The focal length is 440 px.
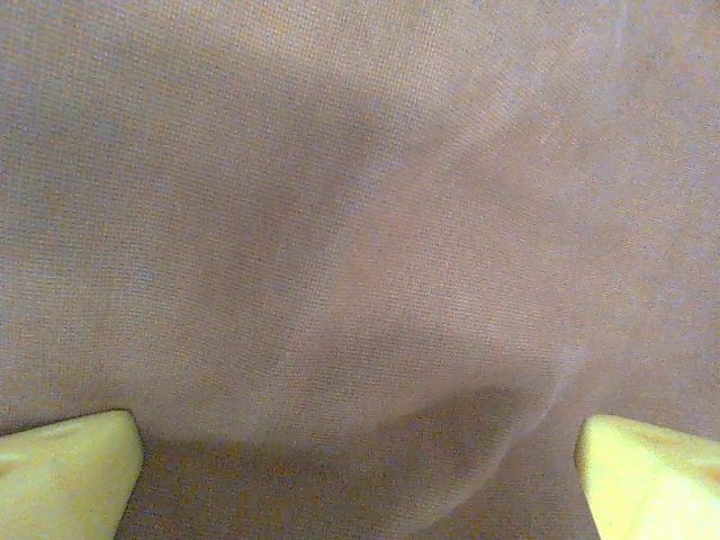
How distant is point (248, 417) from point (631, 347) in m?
0.121

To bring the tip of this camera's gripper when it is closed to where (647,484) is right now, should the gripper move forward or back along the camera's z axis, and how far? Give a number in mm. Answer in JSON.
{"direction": "back", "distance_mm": 21}

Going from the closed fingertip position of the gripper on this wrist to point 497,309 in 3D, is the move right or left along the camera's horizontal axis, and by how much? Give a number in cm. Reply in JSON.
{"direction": "right", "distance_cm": 4.0}

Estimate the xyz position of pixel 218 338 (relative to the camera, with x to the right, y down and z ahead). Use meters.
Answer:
(-0.030, 0.015, 0.100)

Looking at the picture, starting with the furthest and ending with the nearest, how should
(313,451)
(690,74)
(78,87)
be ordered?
(690,74)
(313,451)
(78,87)

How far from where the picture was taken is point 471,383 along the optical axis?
0.123 metres

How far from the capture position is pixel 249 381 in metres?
0.103

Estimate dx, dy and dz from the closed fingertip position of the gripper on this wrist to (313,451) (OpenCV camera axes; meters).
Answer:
(-0.011, 0.010, 0.016)

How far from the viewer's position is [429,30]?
109 mm

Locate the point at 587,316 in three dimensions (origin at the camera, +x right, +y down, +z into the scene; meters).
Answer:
(0.072, 0.013, 0.134)

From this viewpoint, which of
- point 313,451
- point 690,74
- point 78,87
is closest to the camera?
point 78,87

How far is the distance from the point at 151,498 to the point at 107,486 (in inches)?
0.66

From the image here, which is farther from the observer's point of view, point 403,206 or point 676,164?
point 676,164

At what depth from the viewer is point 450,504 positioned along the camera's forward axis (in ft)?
0.405

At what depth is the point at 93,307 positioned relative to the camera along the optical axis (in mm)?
91

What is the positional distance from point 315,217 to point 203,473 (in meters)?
0.064

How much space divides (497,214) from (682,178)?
72mm

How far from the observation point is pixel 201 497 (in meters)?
0.101

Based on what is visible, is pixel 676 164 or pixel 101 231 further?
pixel 676 164

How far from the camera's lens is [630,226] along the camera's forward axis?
0.136 m

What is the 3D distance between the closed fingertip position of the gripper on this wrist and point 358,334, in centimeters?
2.6

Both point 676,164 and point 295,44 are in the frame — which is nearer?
point 295,44

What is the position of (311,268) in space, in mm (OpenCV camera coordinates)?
(-10, -1, 105)

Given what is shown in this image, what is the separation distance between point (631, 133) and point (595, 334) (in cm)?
6.2

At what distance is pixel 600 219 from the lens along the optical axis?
0.132m

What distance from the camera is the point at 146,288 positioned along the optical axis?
0.094 metres
